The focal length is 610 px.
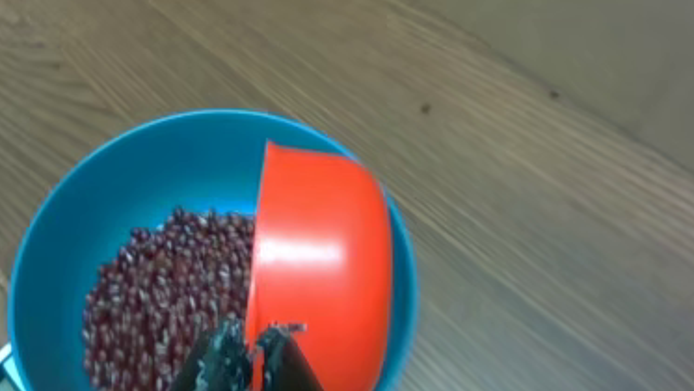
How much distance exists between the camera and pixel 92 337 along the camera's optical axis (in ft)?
0.90

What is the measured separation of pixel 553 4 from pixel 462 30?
3.29 inches

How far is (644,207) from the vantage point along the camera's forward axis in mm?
417

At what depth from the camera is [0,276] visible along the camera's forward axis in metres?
0.34

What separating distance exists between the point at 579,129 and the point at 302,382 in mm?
413

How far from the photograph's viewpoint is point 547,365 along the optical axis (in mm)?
353

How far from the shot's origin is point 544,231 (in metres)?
0.40

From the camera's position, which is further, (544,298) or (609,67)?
(609,67)

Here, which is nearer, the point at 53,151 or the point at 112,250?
the point at 112,250

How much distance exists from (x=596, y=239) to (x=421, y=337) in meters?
0.13

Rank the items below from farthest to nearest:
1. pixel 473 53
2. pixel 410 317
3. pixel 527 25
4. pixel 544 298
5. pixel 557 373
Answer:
1. pixel 473 53
2. pixel 527 25
3. pixel 544 298
4. pixel 557 373
5. pixel 410 317

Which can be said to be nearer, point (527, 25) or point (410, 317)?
point (410, 317)

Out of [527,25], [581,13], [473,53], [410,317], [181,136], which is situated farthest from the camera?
[473,53]

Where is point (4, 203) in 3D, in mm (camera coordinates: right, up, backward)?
(-221, -6, -366)

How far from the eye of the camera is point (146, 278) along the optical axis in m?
0.29

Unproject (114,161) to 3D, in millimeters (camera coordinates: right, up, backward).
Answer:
(-113, 16, -281)

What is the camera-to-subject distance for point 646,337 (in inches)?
14.50

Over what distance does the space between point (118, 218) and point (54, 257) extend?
1.72 inches

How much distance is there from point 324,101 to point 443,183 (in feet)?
0.34

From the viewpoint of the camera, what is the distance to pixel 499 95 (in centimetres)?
45.8

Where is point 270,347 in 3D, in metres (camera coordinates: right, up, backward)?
(-0.011, -0.021, -0.087)

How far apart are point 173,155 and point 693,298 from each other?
308 millimetres

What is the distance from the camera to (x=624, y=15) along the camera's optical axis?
39.4 cm
